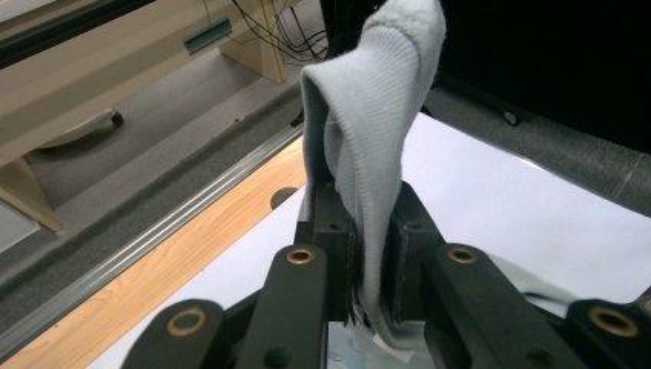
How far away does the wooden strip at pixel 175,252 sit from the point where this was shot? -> Close to 45.7 centimetres.
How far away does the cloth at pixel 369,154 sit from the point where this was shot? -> Close to 7.7 centimetres.
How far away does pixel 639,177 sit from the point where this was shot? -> Close to 111.2 centimetres.
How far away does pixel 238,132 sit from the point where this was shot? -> Close to 149.6 centimetres.
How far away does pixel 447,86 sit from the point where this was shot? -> Close to 150.1 centimetres.
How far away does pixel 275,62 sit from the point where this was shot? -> Close to 154.5 centimetres.
